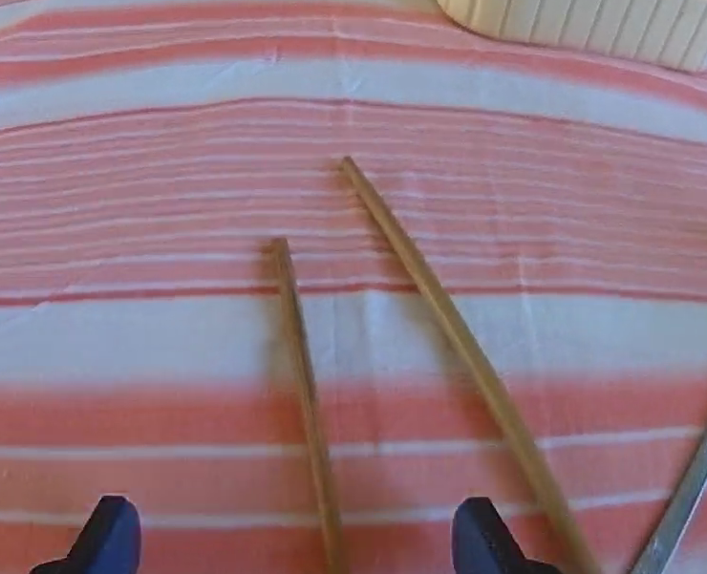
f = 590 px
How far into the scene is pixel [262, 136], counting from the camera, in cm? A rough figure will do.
19 cm.
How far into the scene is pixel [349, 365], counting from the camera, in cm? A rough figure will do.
15 cm.
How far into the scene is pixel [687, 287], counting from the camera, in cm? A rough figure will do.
18 cm.
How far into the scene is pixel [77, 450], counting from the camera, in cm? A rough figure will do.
13 cm.
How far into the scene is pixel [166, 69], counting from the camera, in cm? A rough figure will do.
21 cm.
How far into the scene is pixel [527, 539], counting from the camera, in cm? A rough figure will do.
13 cm.
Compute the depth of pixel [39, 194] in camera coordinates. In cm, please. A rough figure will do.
17 cm.
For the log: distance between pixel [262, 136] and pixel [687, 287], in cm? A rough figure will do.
15 cm.
